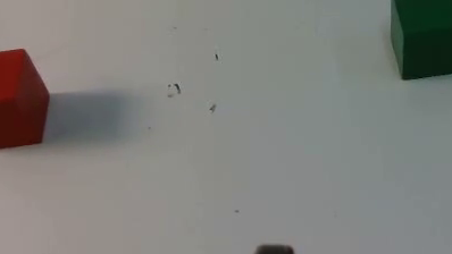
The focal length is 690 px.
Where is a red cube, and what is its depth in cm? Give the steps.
Location: (2, 91)
Endpoints: (4, 51), (4, 147)
Apparent span = 147 − 51 = 96 px
True span ≈ 6.9 cm
Depth = focal length × true span / apparent span = 690 × 6.9 / 96 = 49.6 cm
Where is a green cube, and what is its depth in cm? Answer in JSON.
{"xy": [429, 19], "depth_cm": 49.4}
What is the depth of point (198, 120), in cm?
51.2
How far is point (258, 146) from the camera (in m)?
0.492
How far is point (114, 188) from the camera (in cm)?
47.7
